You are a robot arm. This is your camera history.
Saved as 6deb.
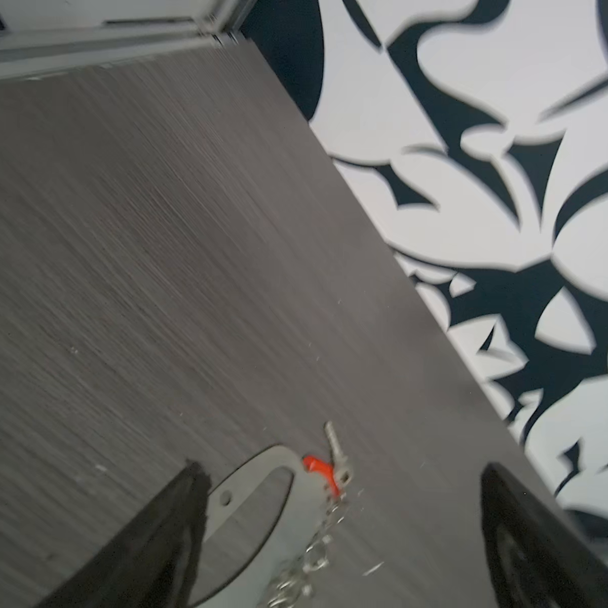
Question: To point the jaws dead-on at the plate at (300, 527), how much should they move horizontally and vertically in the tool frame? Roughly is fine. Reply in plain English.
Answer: Lining up the fingers on the plate at (300, 527) means moving them 0.03 metres to the left and 0.18 metres down.

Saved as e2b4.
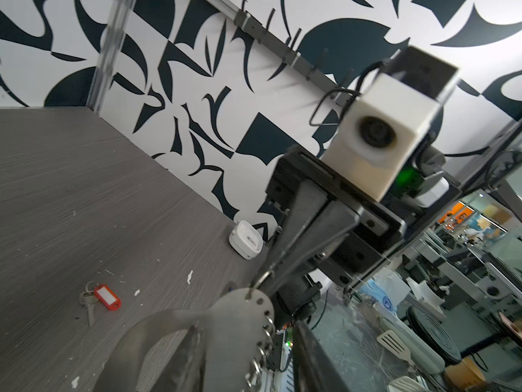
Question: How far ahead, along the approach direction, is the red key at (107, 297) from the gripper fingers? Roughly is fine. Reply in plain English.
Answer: The axial distance from the jaws to the red key at (107, 297) is 0.21 metres.

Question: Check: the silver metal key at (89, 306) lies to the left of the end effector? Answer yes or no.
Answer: Yes.

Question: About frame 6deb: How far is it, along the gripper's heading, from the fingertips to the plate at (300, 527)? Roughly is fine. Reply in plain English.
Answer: The forward distance from the fingertips along the tool axis to the plate at (300, 527) is 0.10 metres.

